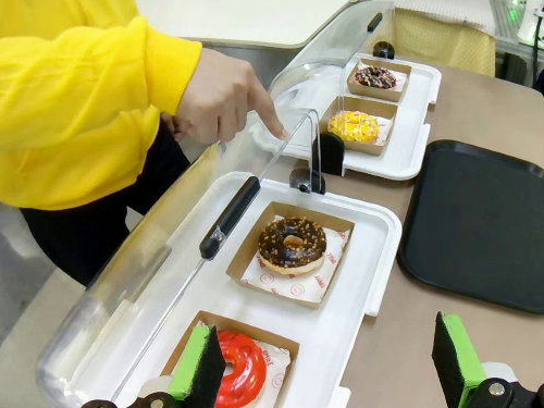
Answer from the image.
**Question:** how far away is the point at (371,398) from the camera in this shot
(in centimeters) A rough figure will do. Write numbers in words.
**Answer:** Thirty-nine centimetres

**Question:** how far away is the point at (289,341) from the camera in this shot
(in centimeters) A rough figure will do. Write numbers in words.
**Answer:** Forty-two centimetres

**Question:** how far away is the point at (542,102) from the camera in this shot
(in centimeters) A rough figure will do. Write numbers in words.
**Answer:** Eighty-two centimetres

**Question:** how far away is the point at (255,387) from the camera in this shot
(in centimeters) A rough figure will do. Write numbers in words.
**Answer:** Thirty-nine centimetres

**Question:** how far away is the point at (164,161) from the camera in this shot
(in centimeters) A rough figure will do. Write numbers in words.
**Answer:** Seventy-nine centimetres

